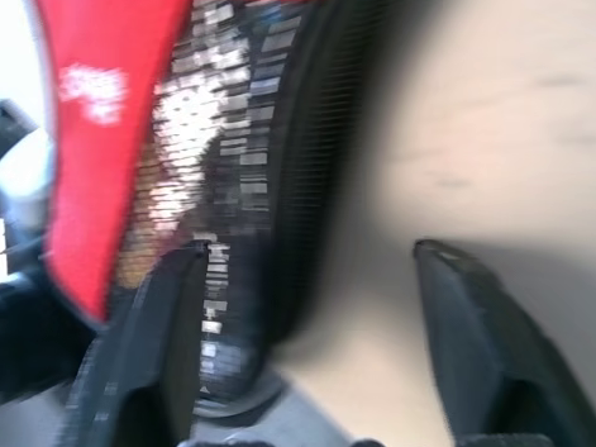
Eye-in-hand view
<question>Say which is nearer to the lens: the point at 39,271 or the case at 105,77.</question>
<answer>the case at 105,77</answer>
<question>Say which is nearer to the lens: the point at 413,218 or the point at 41,355.</question>
<answer>the point at 413,218</answer>
<question>Say which is nearer to the lens: the point at 570,398 or the point at 572,208.</question>
<answer>the point at 570,398</answer>
<question>What depth would a depth sensor at the camera report for the point at 443,217? Answer in millimeters. A rough figure will do.</question>
<answer>approx. 131 mm</answer>
